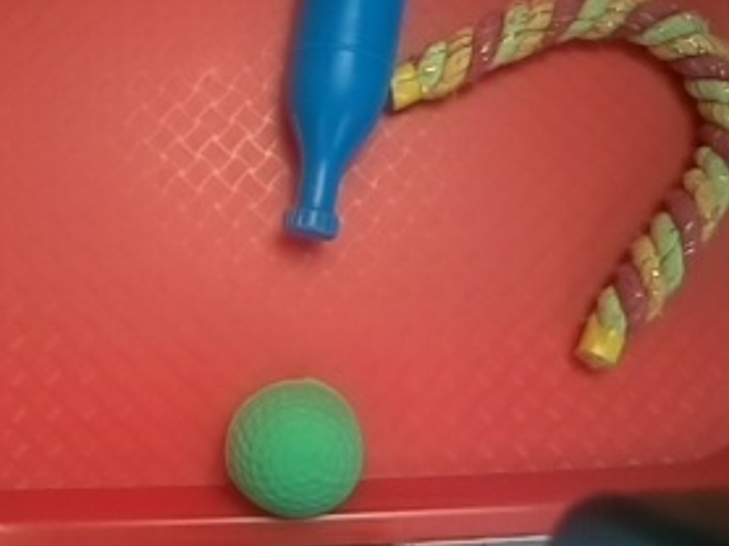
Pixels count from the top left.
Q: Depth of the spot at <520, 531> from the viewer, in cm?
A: 28.4
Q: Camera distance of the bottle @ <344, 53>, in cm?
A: 26.9
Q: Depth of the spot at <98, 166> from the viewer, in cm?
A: 27.9
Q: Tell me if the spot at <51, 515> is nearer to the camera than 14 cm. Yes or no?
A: no
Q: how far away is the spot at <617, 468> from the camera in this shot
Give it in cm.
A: 30.1
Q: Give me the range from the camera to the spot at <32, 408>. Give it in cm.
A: 27.0
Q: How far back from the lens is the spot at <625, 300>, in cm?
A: 29.6
